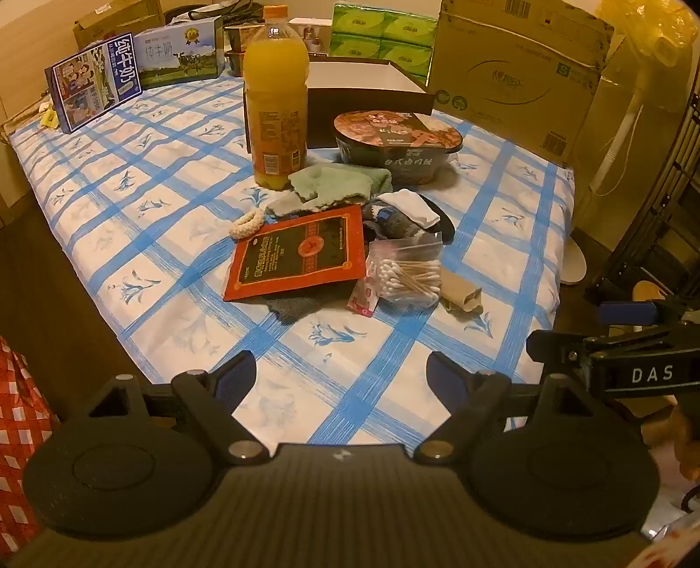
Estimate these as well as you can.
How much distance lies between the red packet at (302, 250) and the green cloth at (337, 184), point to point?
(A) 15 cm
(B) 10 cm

(B)

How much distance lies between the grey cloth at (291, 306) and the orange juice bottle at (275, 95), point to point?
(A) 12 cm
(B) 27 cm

(B)

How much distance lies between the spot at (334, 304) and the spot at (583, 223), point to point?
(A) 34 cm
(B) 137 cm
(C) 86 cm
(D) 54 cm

(B)

